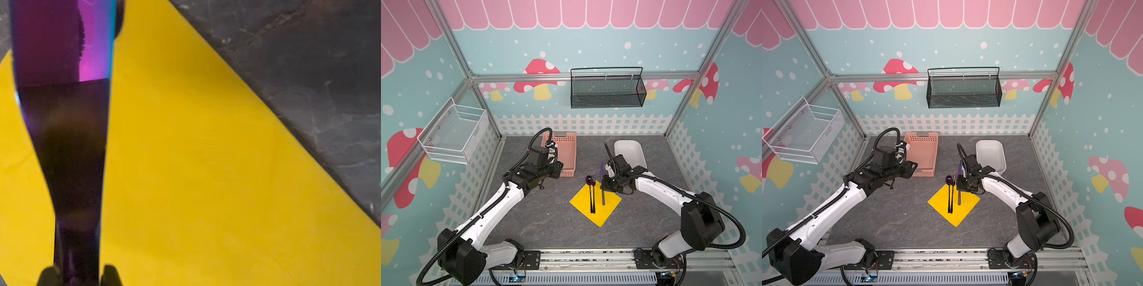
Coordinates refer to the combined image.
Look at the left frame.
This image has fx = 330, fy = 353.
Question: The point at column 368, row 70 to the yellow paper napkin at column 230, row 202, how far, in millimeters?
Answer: about 77 millimeters

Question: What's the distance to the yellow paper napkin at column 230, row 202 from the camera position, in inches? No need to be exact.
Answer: about 7 inches

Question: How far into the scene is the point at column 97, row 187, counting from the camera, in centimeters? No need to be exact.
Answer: about 8 centimeters

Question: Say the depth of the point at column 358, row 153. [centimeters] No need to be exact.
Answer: about 17 centimeters

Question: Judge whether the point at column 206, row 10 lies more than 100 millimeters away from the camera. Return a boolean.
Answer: true

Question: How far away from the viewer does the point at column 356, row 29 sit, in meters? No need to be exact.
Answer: about 0.16 meters

